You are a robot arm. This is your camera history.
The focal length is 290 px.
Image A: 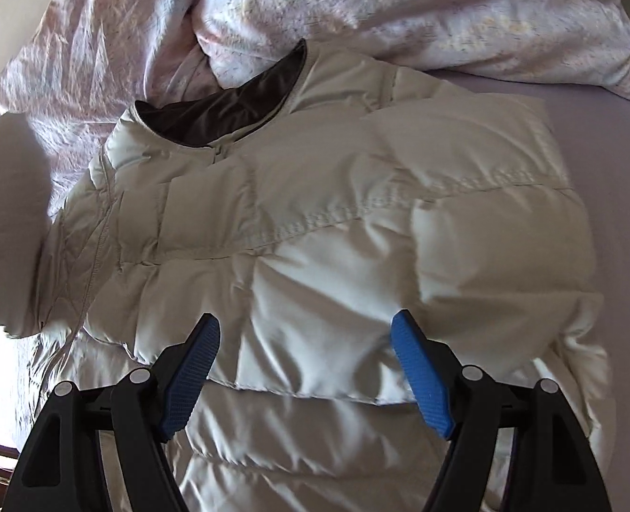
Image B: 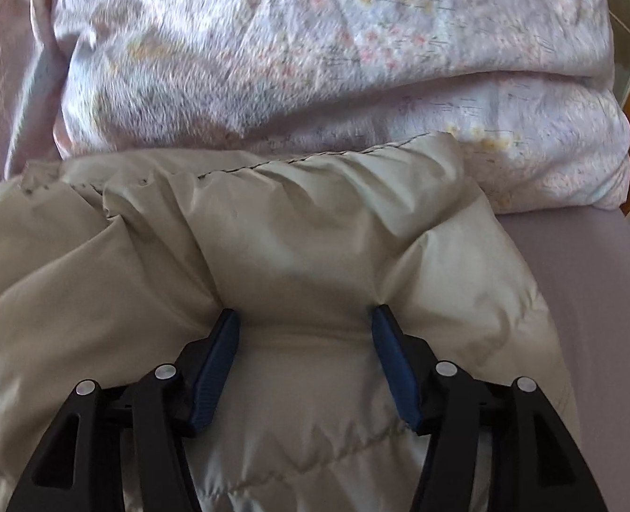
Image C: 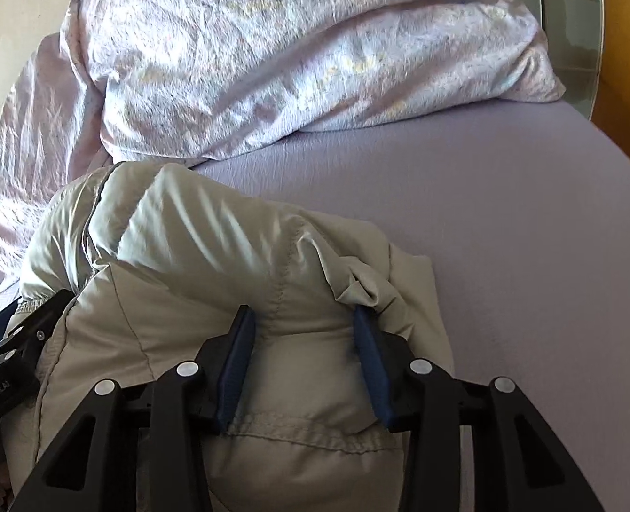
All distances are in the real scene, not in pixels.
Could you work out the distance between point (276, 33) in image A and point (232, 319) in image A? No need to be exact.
25 centimetres.
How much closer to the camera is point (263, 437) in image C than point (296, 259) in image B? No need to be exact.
3 centimetres.
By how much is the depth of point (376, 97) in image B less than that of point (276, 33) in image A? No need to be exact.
6 centimetres.
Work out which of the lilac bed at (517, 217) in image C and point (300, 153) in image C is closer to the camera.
The lilac bed at (517, 217) in image C.
